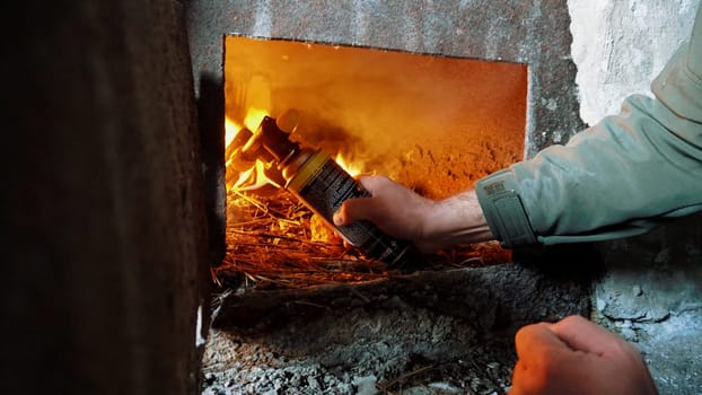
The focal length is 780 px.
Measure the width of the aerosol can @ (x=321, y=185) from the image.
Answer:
0.056m
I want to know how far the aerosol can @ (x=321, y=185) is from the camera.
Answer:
0.829m
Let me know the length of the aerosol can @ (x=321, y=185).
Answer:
0.212m
